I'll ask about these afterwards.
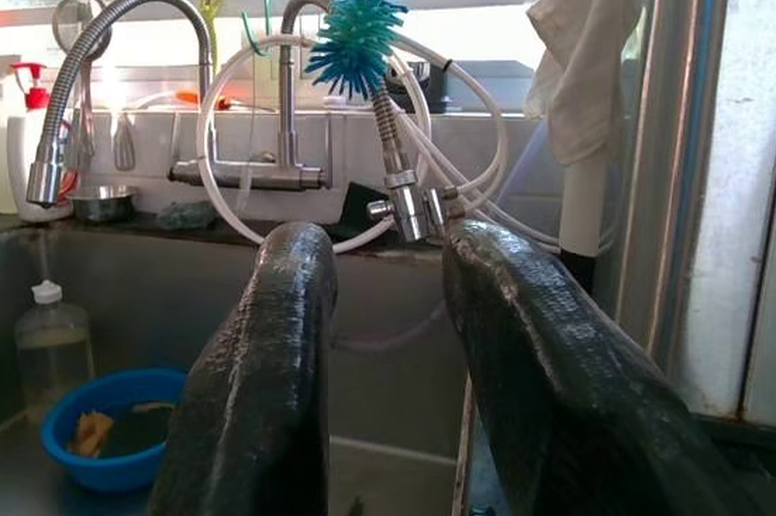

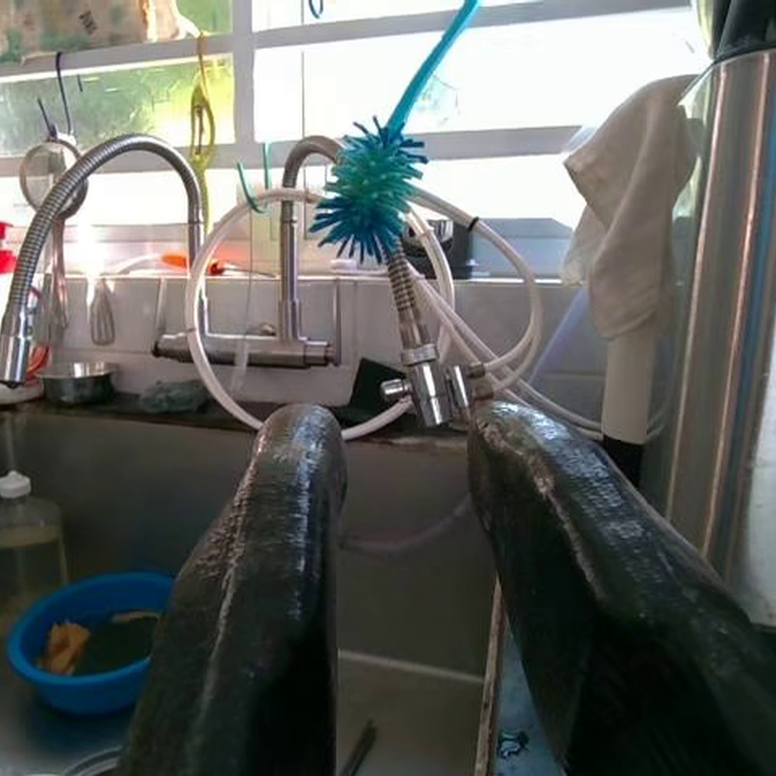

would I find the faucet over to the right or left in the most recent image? left
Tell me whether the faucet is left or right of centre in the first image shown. left
